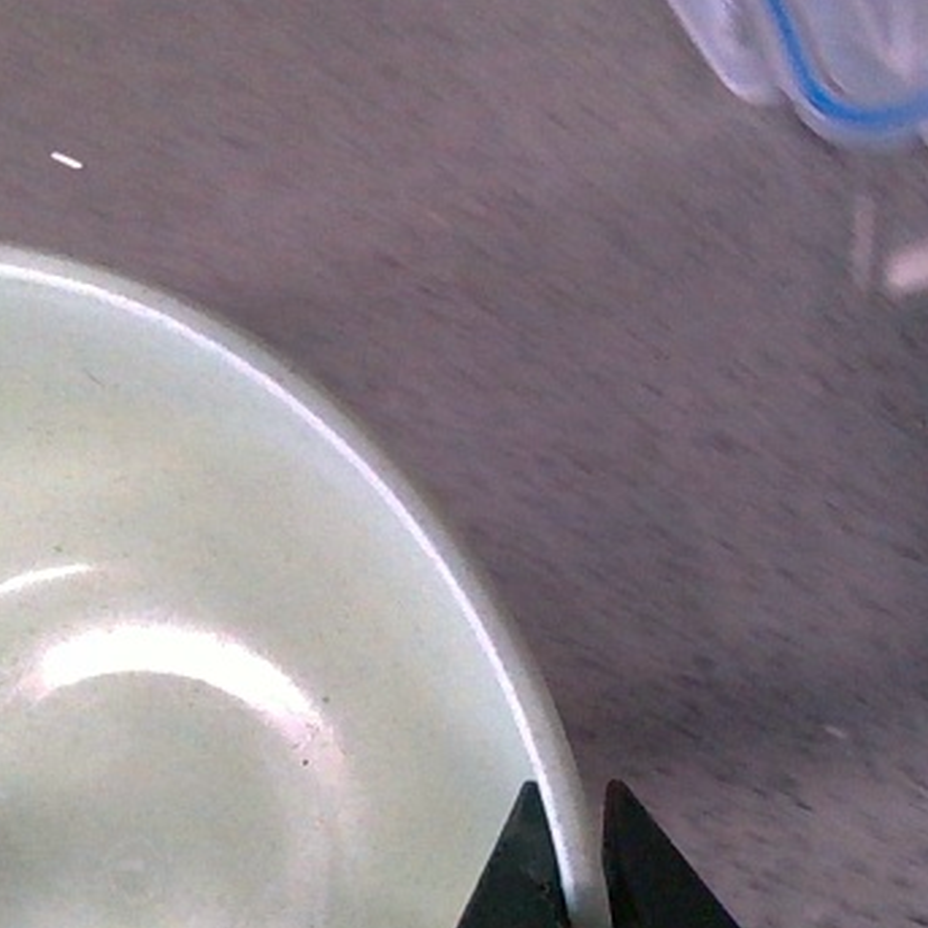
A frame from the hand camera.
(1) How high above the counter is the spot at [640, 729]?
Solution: 0cm.
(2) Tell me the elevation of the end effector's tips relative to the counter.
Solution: 14cm.
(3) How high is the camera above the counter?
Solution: 24cm.
